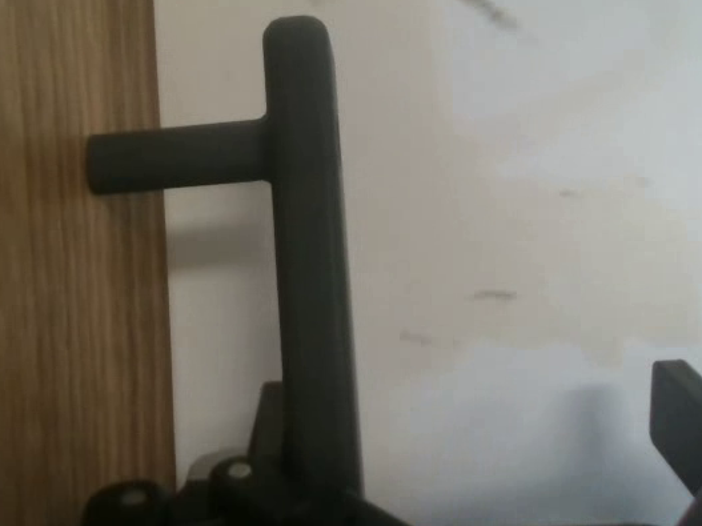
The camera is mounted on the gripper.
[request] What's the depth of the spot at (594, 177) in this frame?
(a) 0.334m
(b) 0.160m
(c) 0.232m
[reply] c
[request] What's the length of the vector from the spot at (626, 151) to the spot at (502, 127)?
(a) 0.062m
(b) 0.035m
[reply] b
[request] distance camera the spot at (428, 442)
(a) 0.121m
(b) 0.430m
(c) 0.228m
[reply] c
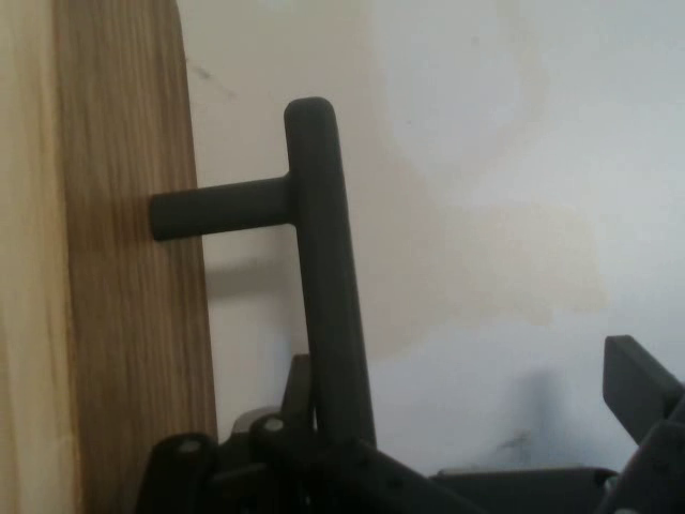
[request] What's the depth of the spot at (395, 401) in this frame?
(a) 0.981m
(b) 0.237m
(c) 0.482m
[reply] b
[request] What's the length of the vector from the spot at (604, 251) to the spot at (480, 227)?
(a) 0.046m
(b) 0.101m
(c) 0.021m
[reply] a
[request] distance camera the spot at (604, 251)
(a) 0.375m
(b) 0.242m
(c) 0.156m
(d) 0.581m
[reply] b
